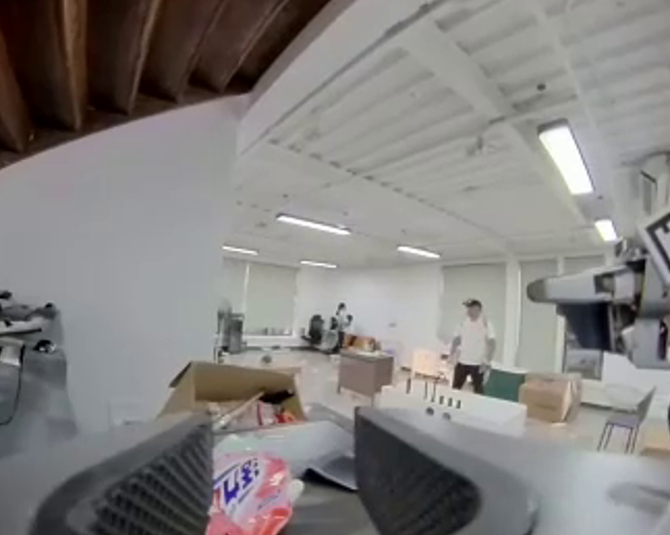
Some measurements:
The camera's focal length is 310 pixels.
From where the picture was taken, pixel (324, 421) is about 0.94 m away.
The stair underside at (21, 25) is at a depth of 0.47 m.
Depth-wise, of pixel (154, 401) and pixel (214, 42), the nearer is pixel (214, 42).
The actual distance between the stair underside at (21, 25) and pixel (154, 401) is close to 1.68 m.
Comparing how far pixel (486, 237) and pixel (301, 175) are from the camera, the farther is pixel (486, 237).
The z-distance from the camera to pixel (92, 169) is 1.17 m.
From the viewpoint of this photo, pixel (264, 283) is 5.89 m away.
